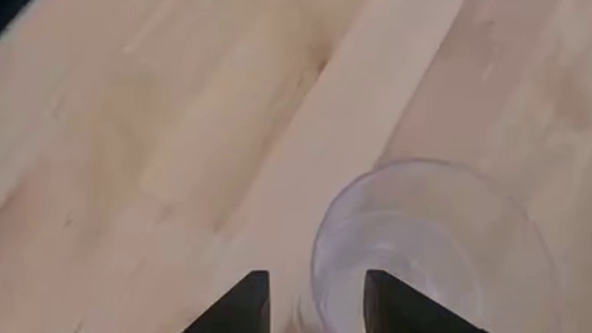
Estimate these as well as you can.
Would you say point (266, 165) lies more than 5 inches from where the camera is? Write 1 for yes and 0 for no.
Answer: 1
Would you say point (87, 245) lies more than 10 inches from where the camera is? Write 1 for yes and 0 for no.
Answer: 0
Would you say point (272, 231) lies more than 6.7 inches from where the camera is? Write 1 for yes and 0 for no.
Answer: 1
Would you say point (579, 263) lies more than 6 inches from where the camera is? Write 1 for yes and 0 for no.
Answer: 1
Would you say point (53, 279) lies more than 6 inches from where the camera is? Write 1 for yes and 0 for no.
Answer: 1
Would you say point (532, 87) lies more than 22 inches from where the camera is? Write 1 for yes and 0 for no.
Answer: 0
